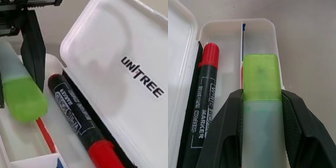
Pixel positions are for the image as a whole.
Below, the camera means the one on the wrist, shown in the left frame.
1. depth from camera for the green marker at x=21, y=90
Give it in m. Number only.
0.261
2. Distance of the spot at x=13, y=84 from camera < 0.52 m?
yes
